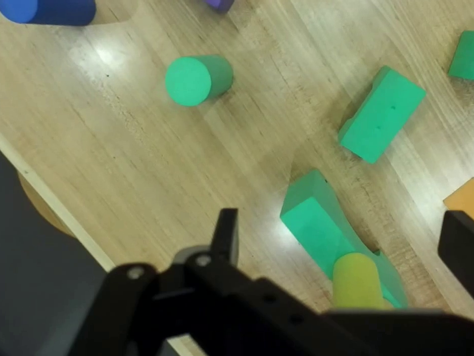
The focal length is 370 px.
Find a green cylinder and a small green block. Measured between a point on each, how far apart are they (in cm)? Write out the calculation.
Green cylinder: at (198, 79), depth ≈ 28.8 cm
Small green block: at (369, 130), depth ≈ 32.1 cm
Difference in the image plane ≈ 14.6 cm
Depth difference = 32.1 - 28.8 = 3.3 cm
Distance = √(difference in the image plane² + depth difference²) = √(14.6² + 3.3²) = 15.0 cm
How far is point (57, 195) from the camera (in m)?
0.446
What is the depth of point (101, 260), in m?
0.470
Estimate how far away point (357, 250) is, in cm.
32.3
